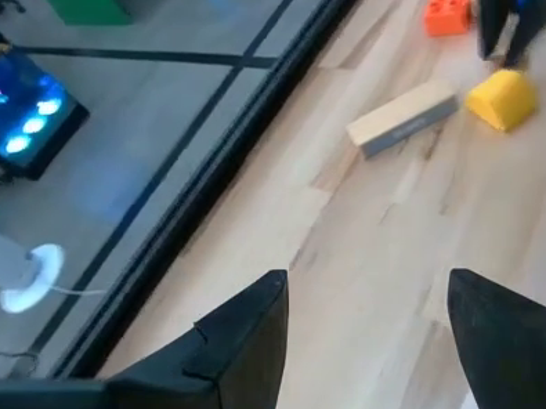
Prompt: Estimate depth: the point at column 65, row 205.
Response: 6.9 ft.

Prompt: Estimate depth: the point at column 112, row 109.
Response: 7.9 ft.

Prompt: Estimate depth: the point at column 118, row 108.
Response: 7.9 ft.

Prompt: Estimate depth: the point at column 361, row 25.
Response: 1.3 ft.

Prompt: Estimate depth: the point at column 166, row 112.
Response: 7.1 ft.

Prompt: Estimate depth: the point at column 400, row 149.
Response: 1.0 ft.

